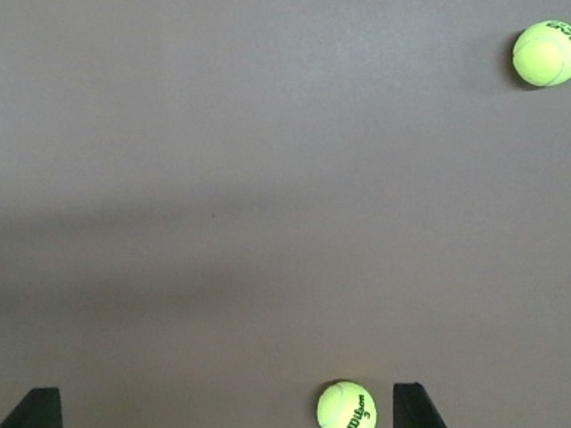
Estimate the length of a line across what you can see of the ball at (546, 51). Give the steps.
True span ≈ 6.5 cm
Endpoints: (525, 30), (570, 76)
Span in pixels = √((570 - 525)² + (76 - 30)²) = 64 px
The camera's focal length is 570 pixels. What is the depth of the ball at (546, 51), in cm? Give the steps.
Depth = focal length · true span / span in pixels = 570 · 6.5 / 64 = 57.9 cm
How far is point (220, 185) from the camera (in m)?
0.654
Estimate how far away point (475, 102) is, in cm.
62.8
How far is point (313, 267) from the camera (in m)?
0.662
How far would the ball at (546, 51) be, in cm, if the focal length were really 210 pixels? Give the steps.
Depth = focal length · true span / span in pixels = 210 · 6.5 / 64 = 21.3 cm
